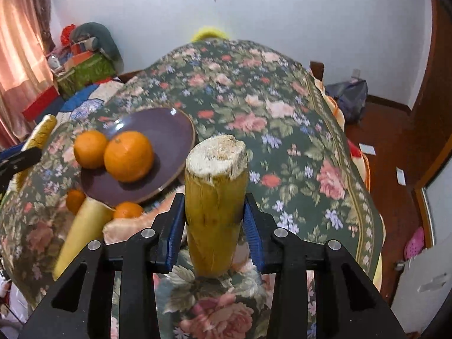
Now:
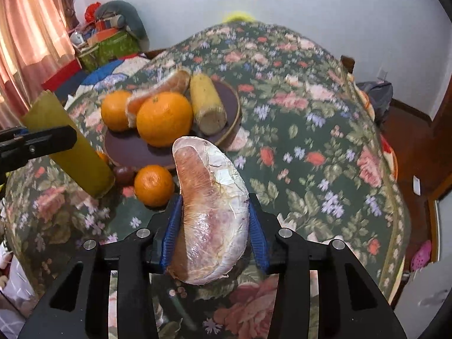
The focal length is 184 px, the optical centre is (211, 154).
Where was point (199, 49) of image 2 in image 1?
[165, 75]
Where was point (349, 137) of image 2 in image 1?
[307, 153]
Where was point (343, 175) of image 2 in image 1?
[300, 194]
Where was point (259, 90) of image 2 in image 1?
[219, 115]
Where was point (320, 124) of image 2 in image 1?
[276, 145]
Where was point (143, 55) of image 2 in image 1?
[116, 78]
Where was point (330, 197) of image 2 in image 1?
[285, 218]
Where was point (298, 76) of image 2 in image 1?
[259, 94]
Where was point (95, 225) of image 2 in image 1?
hidden
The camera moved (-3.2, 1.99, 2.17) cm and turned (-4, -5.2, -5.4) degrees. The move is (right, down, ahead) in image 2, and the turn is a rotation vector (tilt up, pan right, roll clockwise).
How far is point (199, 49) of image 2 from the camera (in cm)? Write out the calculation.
In image 1: (165, 75)
Lens distortion: too large to triangulate
Estimated depth ~ 44.1 cm
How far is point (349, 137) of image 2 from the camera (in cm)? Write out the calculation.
In image 1: (307, 153)
Lens distortion: too large to triangulate
Estimated depth ~ 19.8 cm
